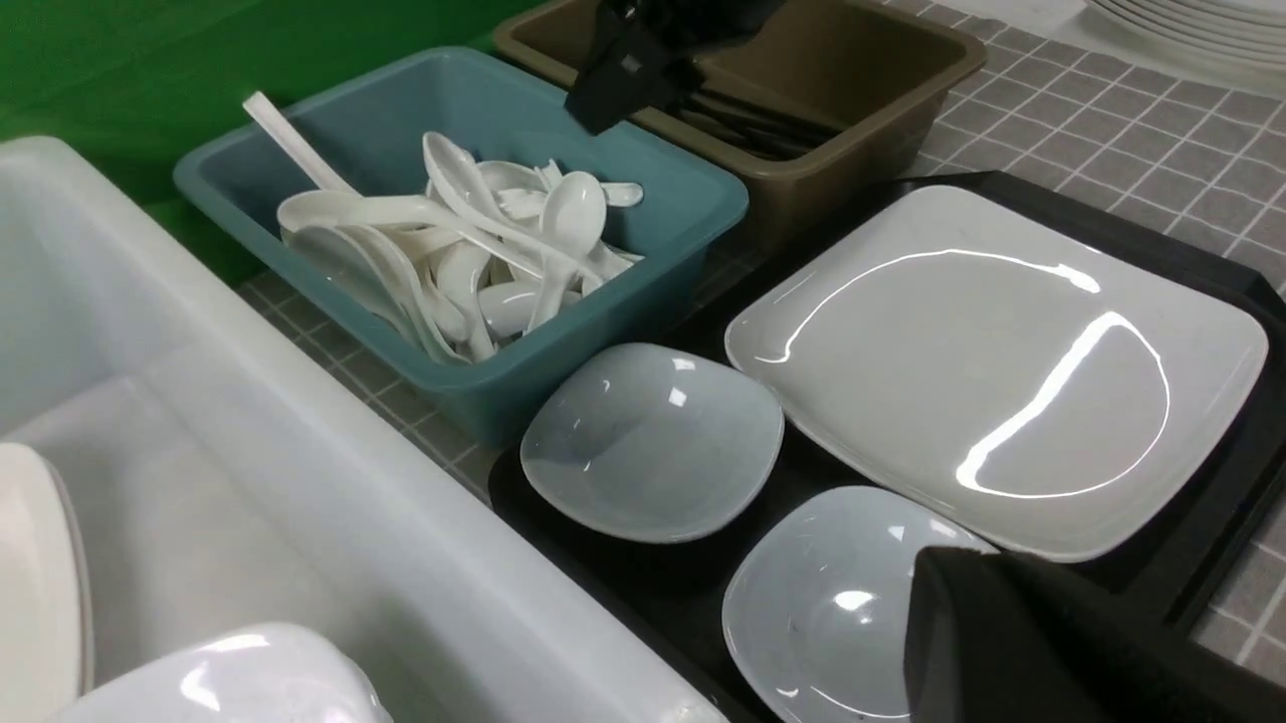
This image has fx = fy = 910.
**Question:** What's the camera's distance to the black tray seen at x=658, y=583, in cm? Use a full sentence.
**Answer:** The camera sees the black tray seen at x=658, y=583 at a depth of 43.9 cm.

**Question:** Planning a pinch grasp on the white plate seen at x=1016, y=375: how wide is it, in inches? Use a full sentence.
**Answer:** In reality, the white plate seen at x=1016, y=375 is 9.5 in wide.

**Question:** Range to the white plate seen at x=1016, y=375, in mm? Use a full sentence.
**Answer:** The distance from the camera to the white plate seen at x=1016, y=375 is 518 mm.

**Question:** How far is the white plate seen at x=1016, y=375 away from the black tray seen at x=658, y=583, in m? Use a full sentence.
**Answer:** The Euclidean distance from the white plate seen at x=1016, y=375 to the black tray seen at x=658, y=583 measures 0.241 m.

